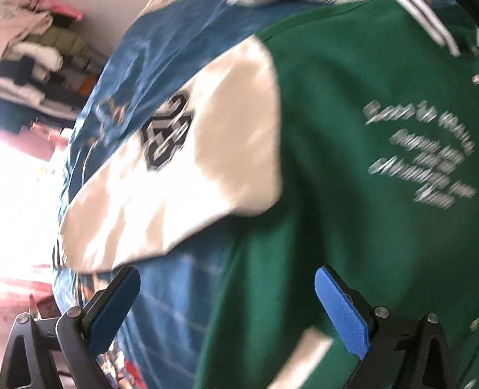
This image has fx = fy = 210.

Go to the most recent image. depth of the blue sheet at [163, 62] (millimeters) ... 310
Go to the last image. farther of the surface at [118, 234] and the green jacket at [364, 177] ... surface at [118, 234]
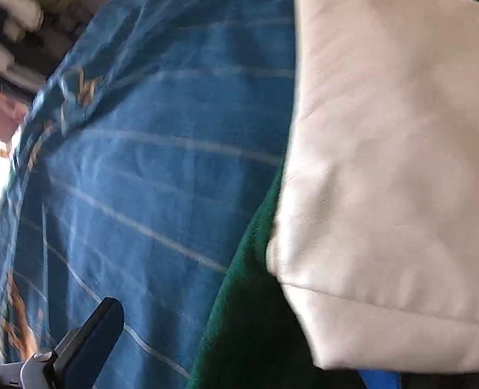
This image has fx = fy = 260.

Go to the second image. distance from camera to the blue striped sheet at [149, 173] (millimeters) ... 188
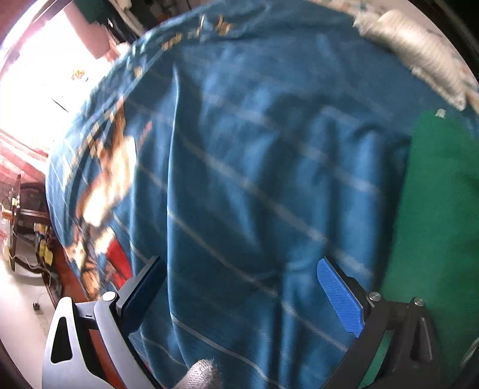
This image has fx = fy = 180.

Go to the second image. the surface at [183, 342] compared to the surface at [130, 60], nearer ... surface at [183, 342]
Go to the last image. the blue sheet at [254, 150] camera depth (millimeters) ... 165
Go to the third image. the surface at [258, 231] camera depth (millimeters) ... 147
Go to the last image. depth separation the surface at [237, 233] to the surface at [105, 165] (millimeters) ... 41
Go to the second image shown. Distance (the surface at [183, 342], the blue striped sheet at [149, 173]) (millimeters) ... 122
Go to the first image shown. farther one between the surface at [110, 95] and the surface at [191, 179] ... surface at [110, 95]
